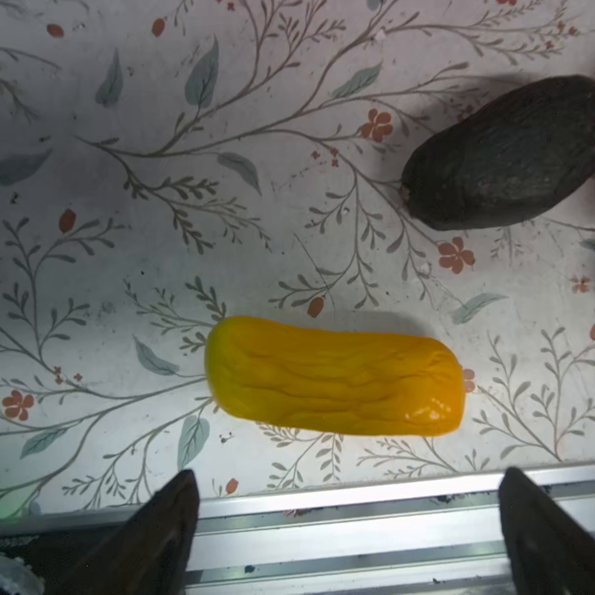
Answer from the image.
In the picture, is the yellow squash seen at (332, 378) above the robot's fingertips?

yes

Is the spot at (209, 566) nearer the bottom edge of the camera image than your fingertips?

yes

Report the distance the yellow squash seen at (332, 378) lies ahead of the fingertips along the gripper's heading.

~49 millimetres

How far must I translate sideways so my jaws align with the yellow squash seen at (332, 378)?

5 millimetres left

